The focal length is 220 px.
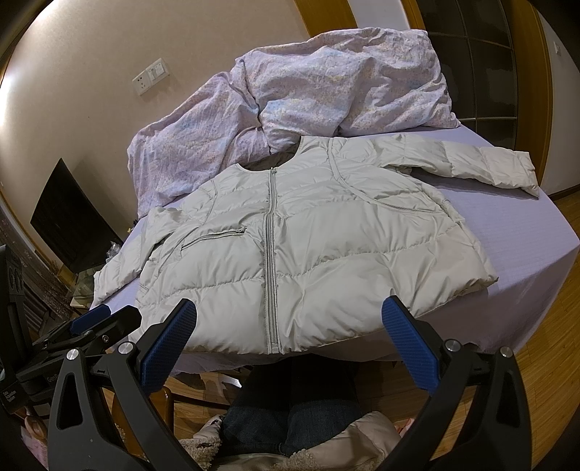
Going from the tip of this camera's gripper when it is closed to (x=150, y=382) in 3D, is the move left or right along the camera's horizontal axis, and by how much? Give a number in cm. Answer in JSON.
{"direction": "left", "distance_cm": 5.3}

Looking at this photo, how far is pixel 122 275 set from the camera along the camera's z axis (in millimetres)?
459

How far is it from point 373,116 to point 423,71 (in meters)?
0.246

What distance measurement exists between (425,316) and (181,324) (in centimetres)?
22.1

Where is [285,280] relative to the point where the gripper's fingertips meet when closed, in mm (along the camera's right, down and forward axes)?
(-5, 20, 145)

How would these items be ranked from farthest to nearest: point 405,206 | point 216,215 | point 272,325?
point 216,215 → point 405,206 → point 272,325

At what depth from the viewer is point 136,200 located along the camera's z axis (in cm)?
97.7

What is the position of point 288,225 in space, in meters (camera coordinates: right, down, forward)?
(-0.001, -0.014, 0.332)

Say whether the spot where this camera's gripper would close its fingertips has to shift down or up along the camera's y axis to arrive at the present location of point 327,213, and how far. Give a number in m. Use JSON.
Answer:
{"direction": "up", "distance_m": 0.067}

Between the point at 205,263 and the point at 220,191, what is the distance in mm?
283

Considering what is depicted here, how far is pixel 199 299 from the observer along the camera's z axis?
0.278 meters

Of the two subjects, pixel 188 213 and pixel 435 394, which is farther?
pixel 188 213

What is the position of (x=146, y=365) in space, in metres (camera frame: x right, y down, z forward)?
(-0.052, 0.047, 0.059)

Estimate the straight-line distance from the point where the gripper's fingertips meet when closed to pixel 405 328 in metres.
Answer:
0.068

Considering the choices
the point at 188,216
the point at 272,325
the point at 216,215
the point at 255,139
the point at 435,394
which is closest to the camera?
the point at 435,394

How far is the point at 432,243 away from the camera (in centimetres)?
23.7

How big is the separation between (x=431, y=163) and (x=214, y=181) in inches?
21.48

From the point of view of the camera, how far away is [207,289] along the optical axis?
0.964 ft

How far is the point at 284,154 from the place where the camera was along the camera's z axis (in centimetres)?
58.8

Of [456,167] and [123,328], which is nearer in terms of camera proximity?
[123,328]

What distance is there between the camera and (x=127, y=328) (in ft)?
0.398

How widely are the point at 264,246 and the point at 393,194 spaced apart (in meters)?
0.214

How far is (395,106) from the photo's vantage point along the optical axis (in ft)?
1.587

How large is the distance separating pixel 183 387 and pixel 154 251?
909 mm

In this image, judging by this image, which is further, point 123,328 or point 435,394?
point 123,328

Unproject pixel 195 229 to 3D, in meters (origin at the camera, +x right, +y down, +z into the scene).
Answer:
(-0.182, -0.011, 0.412)

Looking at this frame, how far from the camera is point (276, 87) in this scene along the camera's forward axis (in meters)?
0.547
